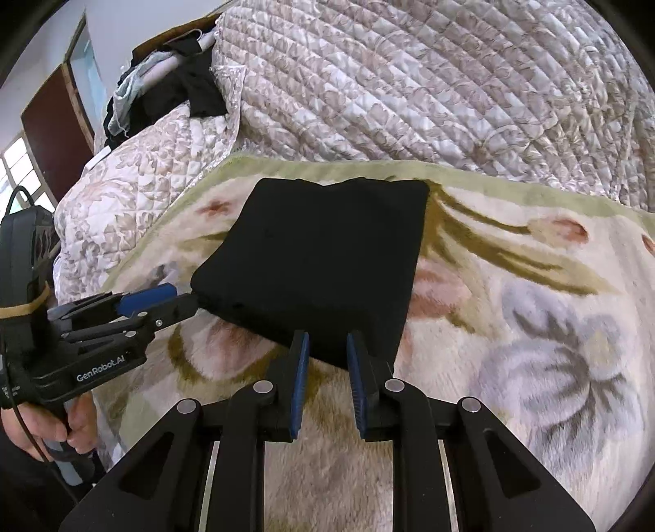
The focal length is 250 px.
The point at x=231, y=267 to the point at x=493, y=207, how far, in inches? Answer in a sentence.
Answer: distance from the point at x=231, y=267 to the point at x=493, y=207 is roughly 11.8 in
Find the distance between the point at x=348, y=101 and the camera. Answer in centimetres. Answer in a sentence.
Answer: From the viewpoint of this photo, the point at x=348, y=101 is 34.9 cm away.
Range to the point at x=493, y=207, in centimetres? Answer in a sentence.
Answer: Relative to the camera, the point at x=493, y=207 sits at a depth of 24.7 cm.
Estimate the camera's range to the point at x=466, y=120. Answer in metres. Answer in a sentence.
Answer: The z-distance from the camera to the point at x=466, y=120 is 0.288 m.
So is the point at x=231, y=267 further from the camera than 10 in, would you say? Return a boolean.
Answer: false
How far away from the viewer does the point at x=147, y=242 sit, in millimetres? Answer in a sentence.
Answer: The camera sees the point at x=147, y=242 at a depth of 319 mm.
